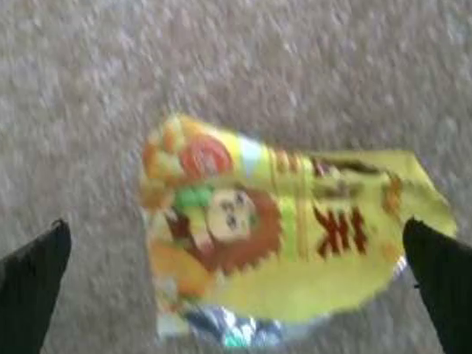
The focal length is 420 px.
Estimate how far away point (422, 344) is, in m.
0.152
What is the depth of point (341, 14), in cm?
16.2
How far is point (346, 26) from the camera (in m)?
0.161
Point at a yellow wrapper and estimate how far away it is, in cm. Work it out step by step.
Pixel: (261, 231)
Edges: (146, 227), (446, 202)
Apparent size = √((446 - 146)² + (227 - 202)²) = 301 px
Actual size ≈ 10.2 cm
Depth = focal length × actual size / apparent size = 420 × 10.2 / 301 = 14.2 cm
